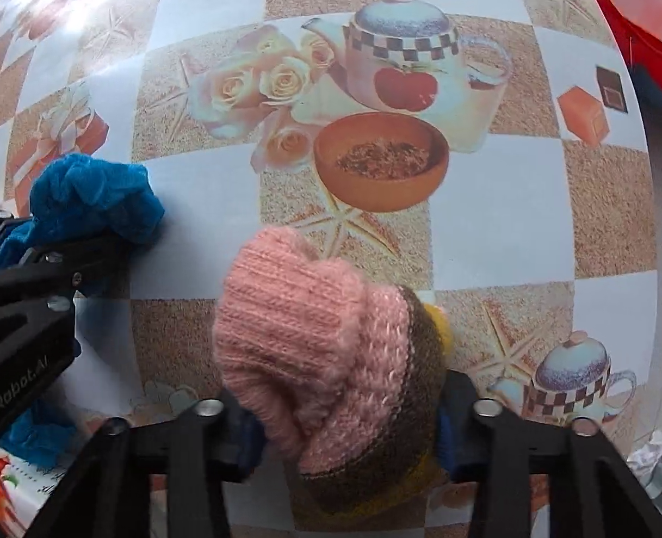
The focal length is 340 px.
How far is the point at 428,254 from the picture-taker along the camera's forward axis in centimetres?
12.3

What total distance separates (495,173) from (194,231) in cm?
12.4

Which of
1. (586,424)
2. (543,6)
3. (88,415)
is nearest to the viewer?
(586,424)

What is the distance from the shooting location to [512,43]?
113 millimetres

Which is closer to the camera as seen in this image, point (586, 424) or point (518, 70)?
point (586, 424)

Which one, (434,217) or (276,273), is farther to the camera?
(434,217)

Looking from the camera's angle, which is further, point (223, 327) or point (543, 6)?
point (543, 6)

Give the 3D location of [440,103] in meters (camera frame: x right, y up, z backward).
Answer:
(0.044, 0.067, -0.119)

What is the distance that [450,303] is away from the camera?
0.404 feet

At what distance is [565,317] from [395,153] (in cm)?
10.1

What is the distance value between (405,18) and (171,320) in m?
0.169

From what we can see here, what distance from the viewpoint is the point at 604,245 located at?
0.115 meters

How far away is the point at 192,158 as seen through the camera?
5.07 inches

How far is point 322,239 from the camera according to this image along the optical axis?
0.126 metres

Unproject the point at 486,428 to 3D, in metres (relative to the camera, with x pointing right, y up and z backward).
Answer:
(0.038, -0.040, -0.069)

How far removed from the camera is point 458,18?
11.5cm

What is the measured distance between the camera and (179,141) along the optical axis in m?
0.129

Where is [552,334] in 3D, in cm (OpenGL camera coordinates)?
(9.5, -2.9, -12.0)

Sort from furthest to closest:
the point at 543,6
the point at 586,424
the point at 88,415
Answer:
the point at 88,415
the point at 543,6
the point at 586,424

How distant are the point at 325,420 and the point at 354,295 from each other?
0.033 m

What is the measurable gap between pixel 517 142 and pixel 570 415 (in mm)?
130

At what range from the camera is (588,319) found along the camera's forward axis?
0.385 ft

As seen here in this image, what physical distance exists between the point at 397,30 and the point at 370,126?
51 millimetres
